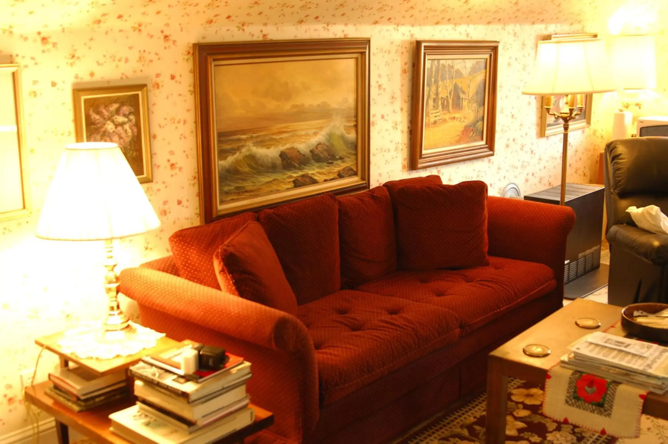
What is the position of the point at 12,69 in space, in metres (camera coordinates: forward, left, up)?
(2.56, 1.13, 0.53)

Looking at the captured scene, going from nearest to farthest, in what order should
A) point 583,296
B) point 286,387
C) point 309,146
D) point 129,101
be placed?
point 286,387 → point 129,101 → point 309,146 → point 583,296

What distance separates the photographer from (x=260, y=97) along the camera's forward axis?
11.4 ft

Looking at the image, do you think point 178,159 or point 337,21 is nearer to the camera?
point 178,159

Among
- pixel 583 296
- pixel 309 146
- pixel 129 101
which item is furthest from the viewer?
pixel 583 296

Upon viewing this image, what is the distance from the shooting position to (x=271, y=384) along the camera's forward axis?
2457 mm

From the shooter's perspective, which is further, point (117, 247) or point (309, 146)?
point (309, 146)

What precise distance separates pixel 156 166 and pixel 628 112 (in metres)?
4.36

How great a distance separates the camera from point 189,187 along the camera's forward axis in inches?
128

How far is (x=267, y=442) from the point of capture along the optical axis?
247cm

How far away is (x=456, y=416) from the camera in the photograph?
3.15 m

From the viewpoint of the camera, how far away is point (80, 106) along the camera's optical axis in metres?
2.79

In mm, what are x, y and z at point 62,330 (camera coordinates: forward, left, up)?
(2855, 1063, -425)

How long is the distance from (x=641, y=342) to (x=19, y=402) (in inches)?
91.4

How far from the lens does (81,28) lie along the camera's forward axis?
109 inches

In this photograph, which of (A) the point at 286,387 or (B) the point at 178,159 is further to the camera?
(B) the point at 178,159

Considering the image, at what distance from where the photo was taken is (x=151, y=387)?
2.26 metres

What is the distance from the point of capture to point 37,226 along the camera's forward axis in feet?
7.99

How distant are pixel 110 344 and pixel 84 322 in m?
0.30

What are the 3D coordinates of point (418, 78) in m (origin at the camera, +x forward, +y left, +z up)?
(4.30, -0.50, 0.84)

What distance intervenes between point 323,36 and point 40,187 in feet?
5.51

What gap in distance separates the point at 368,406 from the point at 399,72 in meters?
2.20

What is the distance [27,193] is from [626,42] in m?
4.87
